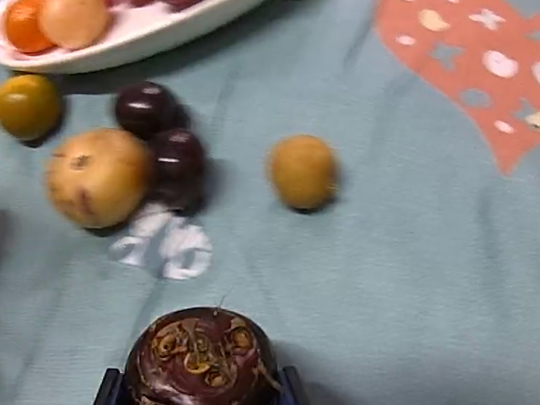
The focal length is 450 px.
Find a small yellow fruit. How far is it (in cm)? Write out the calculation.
Location: (301, 166)
Endpoints: (301, 135), (301, 210)
Span in the image = 210 - 135 = 75 px
Physical span: about 2.8 cm
Distance = focal length * physical span / span in the image = 450 * 2.8 / 75 = 16.8 cm
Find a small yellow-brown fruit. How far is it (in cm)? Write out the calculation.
Location: (97, 176)
Endpoints: (69, 218), (127, 132)
Span in the image = sqrt((127 - 69)^2 + (218 - 132)^2) = 104 px
Physical span: about 4.4 cm
Distance = focal length * physical span / span in the image = 450 * 4.4 / 104 = 19.0 cm
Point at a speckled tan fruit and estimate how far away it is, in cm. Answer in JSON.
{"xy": [73, 17], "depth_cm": 23.7}
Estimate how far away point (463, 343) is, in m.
0.13
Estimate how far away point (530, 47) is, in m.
0.17
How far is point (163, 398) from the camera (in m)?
0.11
